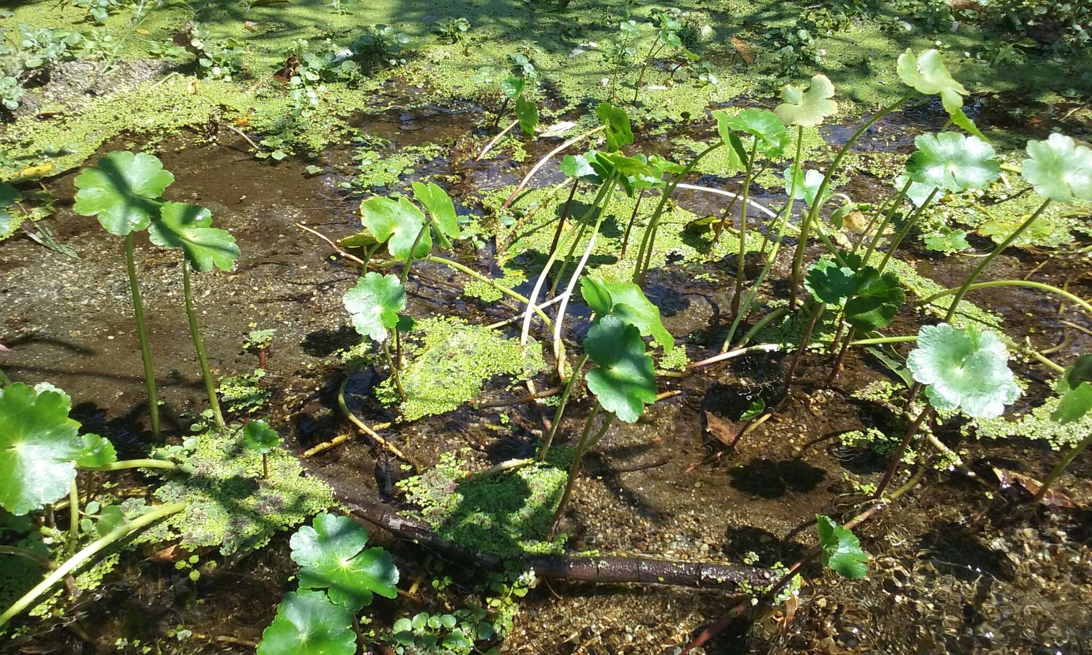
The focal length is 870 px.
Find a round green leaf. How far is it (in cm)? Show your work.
Position in the image: (342, 562)
Edges: (296, 532), (396, 595)
Apparent size = √((396 - 296)² + (595 - 532)²) = 118 px
Real size ≈ 6.0 cm
Distance = focal length · real size / apparent size = 870 · 6.0 / 118 = 44.2 cm
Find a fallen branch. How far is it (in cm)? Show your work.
Position in the image: (557, 561)
Edges: (308, 469), (773, 581)
Apparent size = √((773 - 308)² + (581 - 469)²) = 478 px
Real size ≈ 26.9 cm
Distance = focal length · real size / apparent size = 870 · 26.9 / 478 = 49.0 cm
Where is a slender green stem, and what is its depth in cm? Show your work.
Position in the image: (773, 248)
Edges: (725, 350), (802, 128)
Apparent size = √((802 - 725)² + (350 - 128)²) = 235 px
Real size ≈ 17.9 cm
Distance = focal length · real size / apparent size = 870 · 17.9 / 235 = 66.3 cm
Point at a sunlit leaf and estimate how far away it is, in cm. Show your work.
Position in the image: (963, 370)
Edges: (917, 341), (1014, 401)
Apparent size = √((1014 - 917)² + (401 - 341)²) = 114 px
Real size ≈ 6.2 cm
Distance = focal length · real size / apparent size = 870 · 6.2 / 114 = 47.3 cm
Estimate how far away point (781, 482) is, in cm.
55.4
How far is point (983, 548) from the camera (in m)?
0.51
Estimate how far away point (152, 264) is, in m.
0.71
